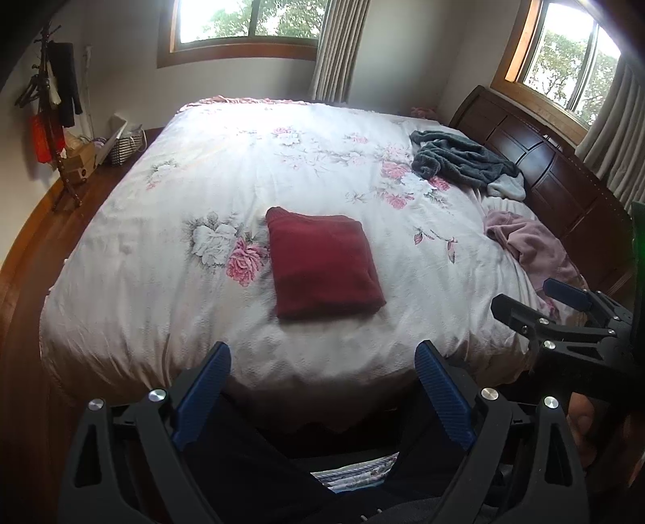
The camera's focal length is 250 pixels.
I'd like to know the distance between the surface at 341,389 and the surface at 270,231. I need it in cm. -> around 40.6cm
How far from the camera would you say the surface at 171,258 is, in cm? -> around 51.8cm
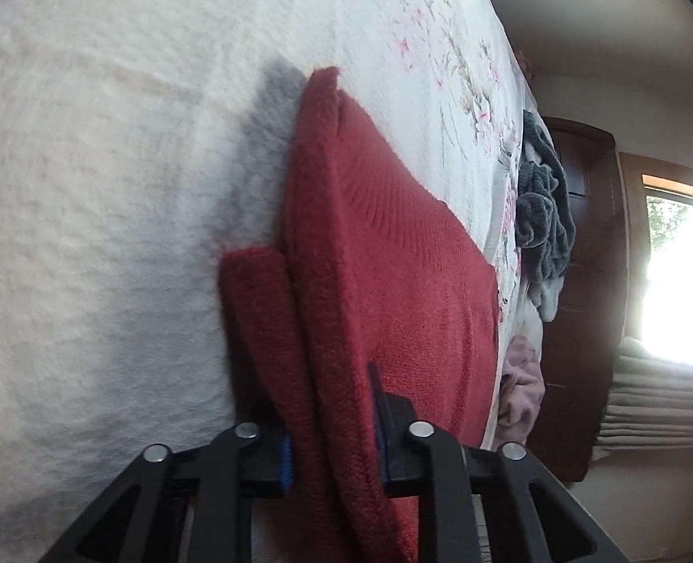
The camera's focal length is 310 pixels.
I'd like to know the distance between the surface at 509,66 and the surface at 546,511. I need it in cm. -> around 111.7cm
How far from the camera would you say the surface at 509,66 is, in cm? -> around 70.7cm
